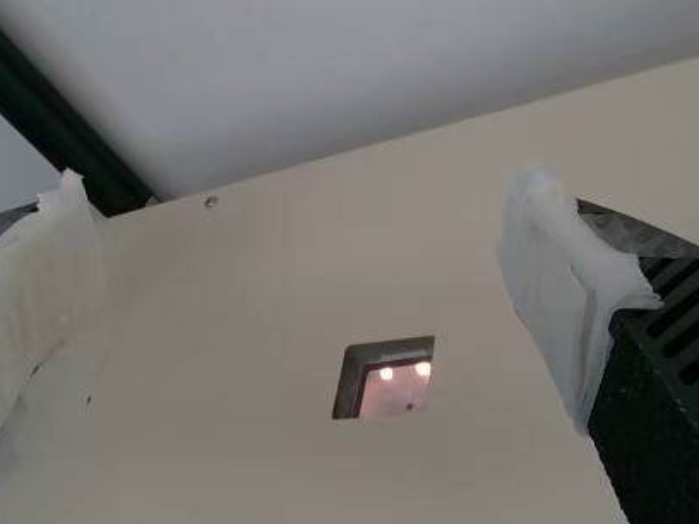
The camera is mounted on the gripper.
Query: Which is nearer to us in this shot, the spot at pixel (376, 28) or the spot at pixel (269, 151)? Tell me briefly.
Result: Looks like the spot at pixel (376, 28).
Query: So how far away from us is the spot at pixel (62, 137) in this picture? Tell me briefly.
Result: The spot at pixel (62, 137) sits about 0.659 m away.
Query: From where this photo was taken, how far away is the spot at pixel (21, 14)? Tell me briefly.
Result: Looks like 0.594 m.
